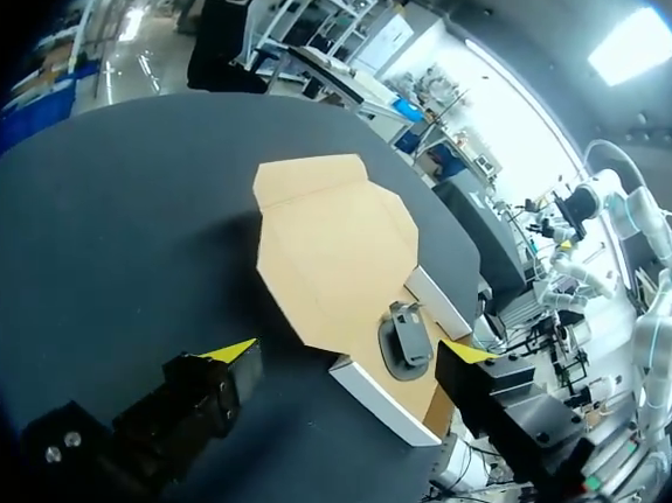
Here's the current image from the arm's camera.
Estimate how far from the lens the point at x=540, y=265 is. 3.00 m
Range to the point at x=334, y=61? 1.34 m
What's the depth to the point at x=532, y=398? 0.05 m
